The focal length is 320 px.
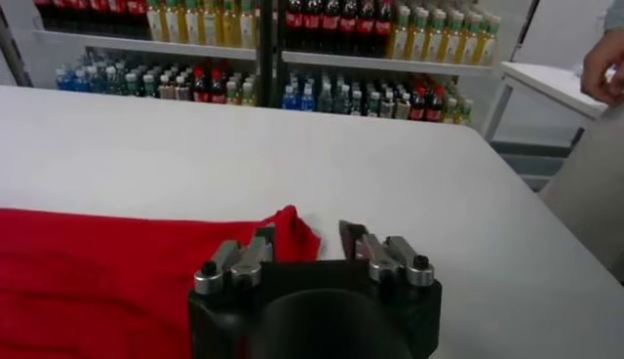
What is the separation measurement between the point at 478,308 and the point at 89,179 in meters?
0.46

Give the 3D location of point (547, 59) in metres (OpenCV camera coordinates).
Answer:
(1.343, -0.699, 1.831)

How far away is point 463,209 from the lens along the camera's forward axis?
40.4 centimetres

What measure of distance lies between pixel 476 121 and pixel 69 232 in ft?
5.11

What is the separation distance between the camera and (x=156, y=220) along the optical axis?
0.34 m

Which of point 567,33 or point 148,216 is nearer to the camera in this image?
point 148,216

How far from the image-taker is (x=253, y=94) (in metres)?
1.40

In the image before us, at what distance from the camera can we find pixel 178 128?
20.66 inches

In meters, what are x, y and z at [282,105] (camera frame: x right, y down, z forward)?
(-0.148, -0.332, 1.418)

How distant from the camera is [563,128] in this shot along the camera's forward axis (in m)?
2.10

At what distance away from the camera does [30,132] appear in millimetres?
472

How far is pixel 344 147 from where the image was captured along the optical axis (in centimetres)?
51.4

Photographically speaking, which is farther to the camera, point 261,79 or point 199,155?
point 261,79

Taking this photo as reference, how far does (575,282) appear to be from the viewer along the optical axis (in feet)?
1.04

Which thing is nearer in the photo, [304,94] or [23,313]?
[23,313]

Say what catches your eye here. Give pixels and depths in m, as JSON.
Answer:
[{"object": "red T-shirt", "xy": [97, 273], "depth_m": 0.287}]

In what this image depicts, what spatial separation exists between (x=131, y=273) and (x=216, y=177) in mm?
165

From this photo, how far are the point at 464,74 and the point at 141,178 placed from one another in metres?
1.31
